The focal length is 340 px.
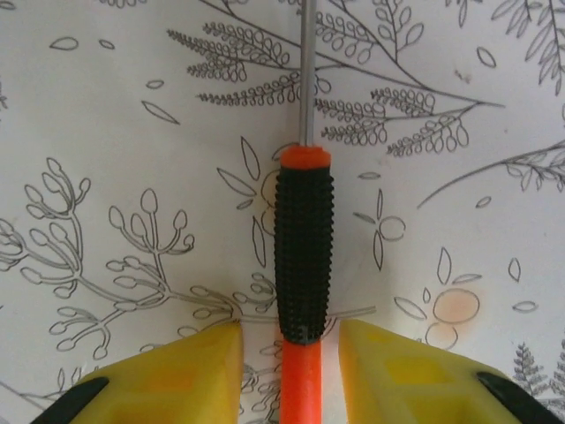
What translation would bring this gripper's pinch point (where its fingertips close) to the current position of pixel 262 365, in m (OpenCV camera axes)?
(-0.008, 0.009, 0.004)

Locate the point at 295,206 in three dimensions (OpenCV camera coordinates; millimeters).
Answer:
(2, -1, 74)

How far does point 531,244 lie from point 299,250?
6.3cm

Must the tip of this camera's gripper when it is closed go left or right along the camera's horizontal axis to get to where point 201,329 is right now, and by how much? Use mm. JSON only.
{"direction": "left", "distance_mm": 25}

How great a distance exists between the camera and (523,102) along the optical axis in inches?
3.12

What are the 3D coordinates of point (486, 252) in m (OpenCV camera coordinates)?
(0.053, 0.010, 0.090)

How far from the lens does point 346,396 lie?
8.6cm

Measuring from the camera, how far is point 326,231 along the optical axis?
0.078 metres

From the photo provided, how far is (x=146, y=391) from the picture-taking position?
6.5 cm

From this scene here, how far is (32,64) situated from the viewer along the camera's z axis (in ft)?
0.245

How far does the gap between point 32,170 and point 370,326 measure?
0.296 ft

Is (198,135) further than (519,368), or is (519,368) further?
(519,368)

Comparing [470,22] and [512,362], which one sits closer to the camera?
[470,22]

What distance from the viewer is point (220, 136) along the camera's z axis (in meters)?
0.080

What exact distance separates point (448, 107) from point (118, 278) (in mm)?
92

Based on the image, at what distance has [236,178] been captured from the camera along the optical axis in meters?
0.083

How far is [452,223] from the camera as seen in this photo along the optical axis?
8.7 cm

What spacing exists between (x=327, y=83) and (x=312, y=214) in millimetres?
30

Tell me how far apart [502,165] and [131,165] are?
0.090 meters

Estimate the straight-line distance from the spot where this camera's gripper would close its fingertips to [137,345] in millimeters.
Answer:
43

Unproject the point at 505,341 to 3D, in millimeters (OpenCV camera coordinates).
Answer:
(63, 37, 97)

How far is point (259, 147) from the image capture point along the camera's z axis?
0.265ft
